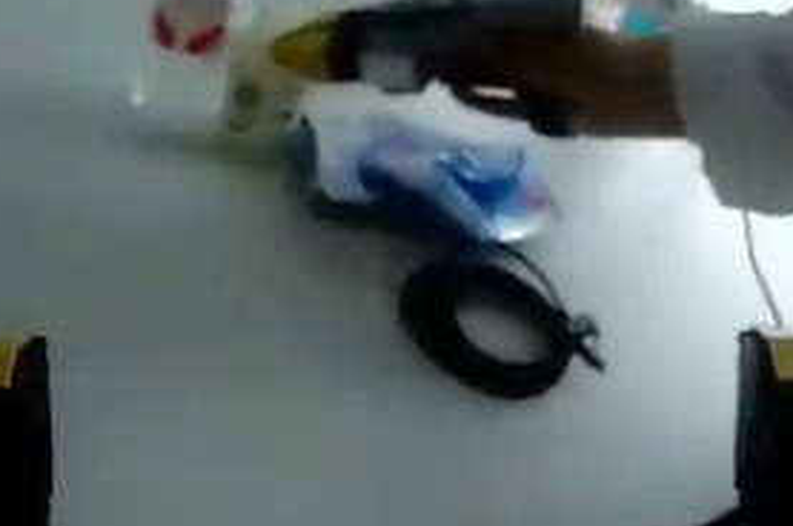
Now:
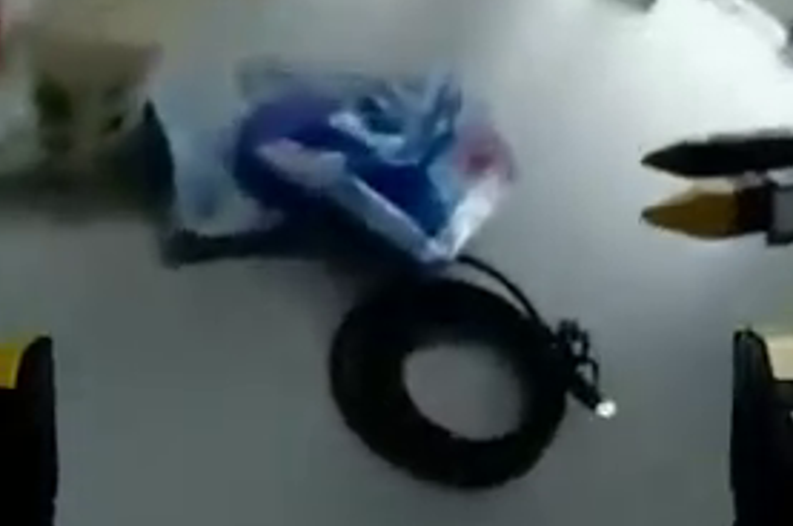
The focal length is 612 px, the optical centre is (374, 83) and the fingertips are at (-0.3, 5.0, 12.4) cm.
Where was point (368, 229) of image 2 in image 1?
[444, 211]
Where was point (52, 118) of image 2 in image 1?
[240, 106]
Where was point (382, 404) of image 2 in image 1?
[438, 329]
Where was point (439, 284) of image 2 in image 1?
[485, 267]
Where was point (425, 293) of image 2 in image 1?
[473, 270]
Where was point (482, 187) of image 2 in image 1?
[532, 210]
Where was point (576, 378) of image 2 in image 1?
[581, 346]
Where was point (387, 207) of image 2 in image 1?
[463, 197]
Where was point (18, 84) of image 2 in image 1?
[220, 77]
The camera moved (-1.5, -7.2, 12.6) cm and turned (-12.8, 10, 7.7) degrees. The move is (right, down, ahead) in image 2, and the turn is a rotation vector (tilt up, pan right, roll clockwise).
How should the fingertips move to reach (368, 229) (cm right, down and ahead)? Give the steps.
In image 1: (444, 211)
Lens distortion: small
Corrected for the turn = (444, 211) rotated by (12.8, -10, -7.7) degrees = (343, 69)
Shift in y = 69 - 229 = -160 px
Pixels from centre = 69 - 83 = -14 px
Depth = (focal length * move down - pixels from centre * move ahead) / shift = (612 * (-7.2) - (-14) * 12.6) / (-160) = (-4406.4 - (-176.4)) / (-160) = -4230 / (-160) = 26.4 cm
Right of the camera = (x - centre x) * depth / focal length = (368 - 374) * 26.4 / 612 = -0.3 cm
Down from the camera = (y - centre y) * depth / focal length = (229 - 83) * 26.4 / 612 = 6.3 cm
Offset = (right, down, depth) - fingertips = (-0.3, 6.3, 26.4) - (-0.3, 5.0, 12.4) = (0.0, 1.3, 14.0) cm
Between the fingers? no
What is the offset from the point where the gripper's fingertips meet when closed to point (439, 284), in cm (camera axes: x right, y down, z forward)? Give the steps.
In image 1: (485, 267)
Lens distortion: small
Corrected for the turn = (485, 267) rotated by (12.8, -10, -7.7) degrees = (388, 115)
Shift in y = 115 - 284 = -169 px
Pixels from centre = 115 - 83 = 32 px
Depth = (focal length * move down - pixels from centre * move ahead) / shift = (612 * (-7.2) - 32 * 12.6) / (-169) = (-4406.4 - 403.2) / (-169) = -4809.6 / (-169) = 28.5 cm
Right of the camera: about 3.2 cm
Down from the camera: about 9.8 cm
Offset = (right, down, depth) - fingertips = (3.2, 9.8, 28.5) - (-0.3, 5.0, 12.4) = (3.5, 4.8, 16.1) cm
Between the fingers? no
